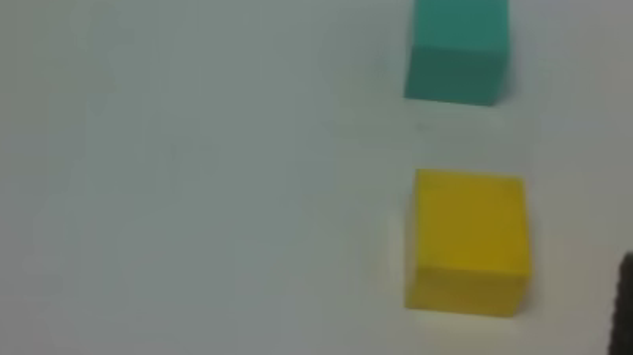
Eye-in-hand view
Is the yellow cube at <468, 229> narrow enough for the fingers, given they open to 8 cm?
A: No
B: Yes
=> B
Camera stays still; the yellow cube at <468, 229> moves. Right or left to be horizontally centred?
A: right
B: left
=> B
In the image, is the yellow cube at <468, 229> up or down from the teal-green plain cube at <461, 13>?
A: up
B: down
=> B
